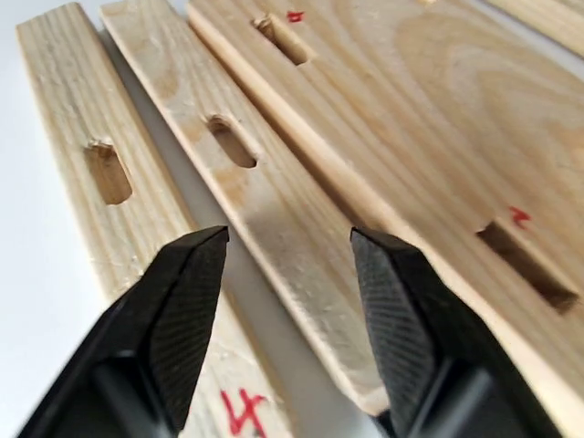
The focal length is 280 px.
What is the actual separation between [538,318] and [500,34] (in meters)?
0.160

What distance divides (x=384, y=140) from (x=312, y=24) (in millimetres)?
82

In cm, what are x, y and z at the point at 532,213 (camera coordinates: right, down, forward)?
(9.7, -0.6, 11.2)

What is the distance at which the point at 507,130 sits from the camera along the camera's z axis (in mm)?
129

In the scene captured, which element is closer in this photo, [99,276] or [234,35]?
[99,276]

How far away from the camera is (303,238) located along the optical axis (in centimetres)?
10.9

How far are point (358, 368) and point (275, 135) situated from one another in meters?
0.099

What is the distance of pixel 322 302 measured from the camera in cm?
10.0

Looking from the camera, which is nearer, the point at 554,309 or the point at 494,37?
the point at 554,309

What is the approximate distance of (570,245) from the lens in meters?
0.107

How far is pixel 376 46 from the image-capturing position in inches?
5.72

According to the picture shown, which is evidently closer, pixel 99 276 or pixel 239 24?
pixel 99 276

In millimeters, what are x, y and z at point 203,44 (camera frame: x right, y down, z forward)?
(-48, -101, 152)

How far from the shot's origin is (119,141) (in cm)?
12.3

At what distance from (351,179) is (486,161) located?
0.060 metres

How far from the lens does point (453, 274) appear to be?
0.101 metres

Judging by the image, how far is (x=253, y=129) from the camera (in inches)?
4.97

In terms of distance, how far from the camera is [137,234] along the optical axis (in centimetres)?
10.8

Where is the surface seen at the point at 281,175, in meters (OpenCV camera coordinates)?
(-0.004, -0.022, 0.119)

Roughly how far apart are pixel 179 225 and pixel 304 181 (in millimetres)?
54

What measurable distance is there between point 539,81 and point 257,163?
0.509 ft
